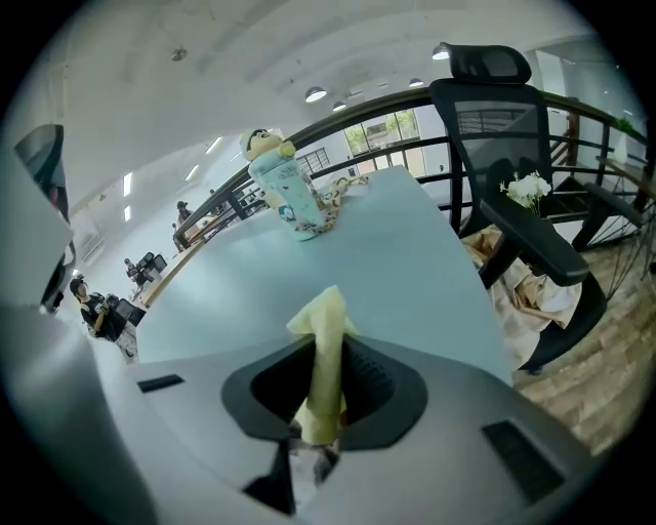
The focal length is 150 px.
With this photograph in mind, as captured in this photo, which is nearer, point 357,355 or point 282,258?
point 357,355

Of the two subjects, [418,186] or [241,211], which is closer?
[418,186]

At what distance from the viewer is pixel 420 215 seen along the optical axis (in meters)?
0.221

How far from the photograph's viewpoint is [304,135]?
63.5 centimetres

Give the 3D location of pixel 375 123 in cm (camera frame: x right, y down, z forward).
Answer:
(166.9, -468.6, 431.1)

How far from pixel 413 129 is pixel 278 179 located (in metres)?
6.412

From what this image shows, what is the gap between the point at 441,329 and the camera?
0.330 feet

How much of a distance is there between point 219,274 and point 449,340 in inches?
18.16

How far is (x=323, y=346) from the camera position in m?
0.089

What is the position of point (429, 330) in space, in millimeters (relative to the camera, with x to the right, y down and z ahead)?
(83, 61, 104)

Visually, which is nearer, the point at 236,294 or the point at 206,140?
the point at 236,294

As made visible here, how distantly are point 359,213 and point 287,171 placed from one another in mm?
159

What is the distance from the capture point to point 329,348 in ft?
0.291

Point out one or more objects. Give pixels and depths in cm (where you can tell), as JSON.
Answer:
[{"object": "pale bottle", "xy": [288, 190], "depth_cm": 23.3}, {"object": "cloth", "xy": [326, 360], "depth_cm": 8.6}, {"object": "office chair", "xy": [502, 155]}, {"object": "table", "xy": [410, 268], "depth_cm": 15.9}]

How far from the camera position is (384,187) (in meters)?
0.366

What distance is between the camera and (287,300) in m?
0.193

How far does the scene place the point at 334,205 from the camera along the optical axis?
1.246 ft

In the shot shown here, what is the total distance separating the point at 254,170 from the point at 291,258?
0.159 metres
